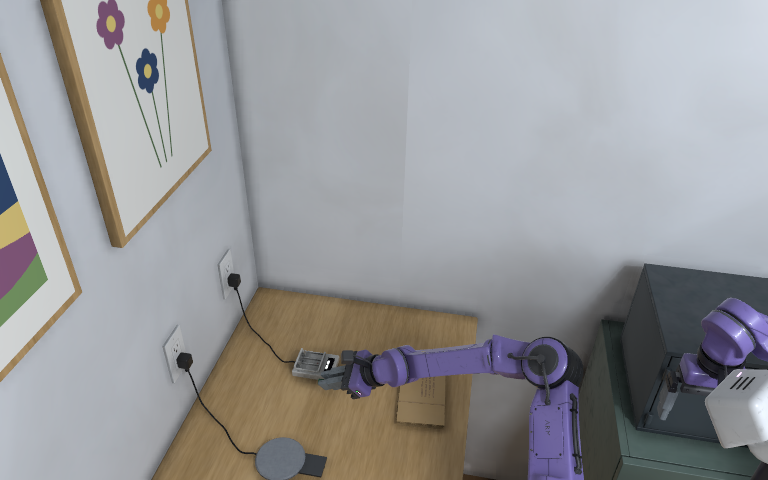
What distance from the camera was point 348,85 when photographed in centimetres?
144.6

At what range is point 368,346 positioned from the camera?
166.0 centimetres

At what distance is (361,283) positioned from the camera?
70.22 inches

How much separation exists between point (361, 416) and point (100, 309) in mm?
664

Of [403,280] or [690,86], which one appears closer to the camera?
[690,86]

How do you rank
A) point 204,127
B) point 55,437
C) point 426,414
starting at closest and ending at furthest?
point 55,437 < point 204,127 < point 426,414

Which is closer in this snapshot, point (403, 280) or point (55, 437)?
point (55, 437)

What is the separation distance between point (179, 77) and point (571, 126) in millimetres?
847

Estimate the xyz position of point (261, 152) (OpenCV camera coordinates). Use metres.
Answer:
(-0.316, -0.225, 1.595)

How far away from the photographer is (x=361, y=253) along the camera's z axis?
1721mm

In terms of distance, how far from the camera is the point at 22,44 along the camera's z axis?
0.821 metres

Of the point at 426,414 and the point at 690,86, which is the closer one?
the point at 690,86

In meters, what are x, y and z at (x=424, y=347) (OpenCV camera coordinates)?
(0.109, 0.288, 1.661)

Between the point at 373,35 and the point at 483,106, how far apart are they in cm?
29.4

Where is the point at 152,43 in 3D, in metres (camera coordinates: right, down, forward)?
(-0.407, -0.346, 1.090)

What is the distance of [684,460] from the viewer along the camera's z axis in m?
1.330

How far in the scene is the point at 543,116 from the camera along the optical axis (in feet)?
4.597

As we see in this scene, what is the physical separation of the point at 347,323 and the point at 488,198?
1.736 ft

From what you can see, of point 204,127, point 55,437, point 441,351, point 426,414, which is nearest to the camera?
point 55,437

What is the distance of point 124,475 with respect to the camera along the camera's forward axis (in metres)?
1.221

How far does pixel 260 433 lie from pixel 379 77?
2.833 feet

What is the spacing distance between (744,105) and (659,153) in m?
0.188

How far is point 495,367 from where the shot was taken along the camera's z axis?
3.816 feet
